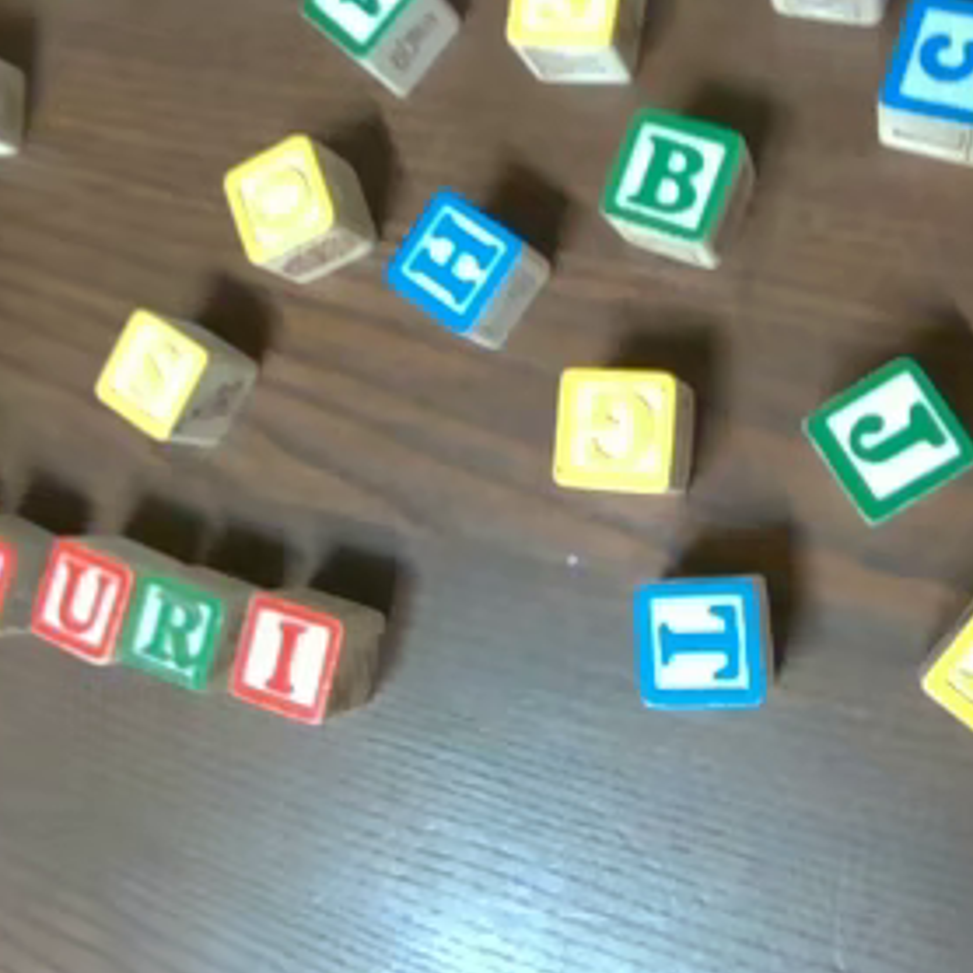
width across the green cube at pixel x=894, y=439	3.0 centimetres.
depth of the green cube at pixel x=894, y=439	26.8 centimetres.
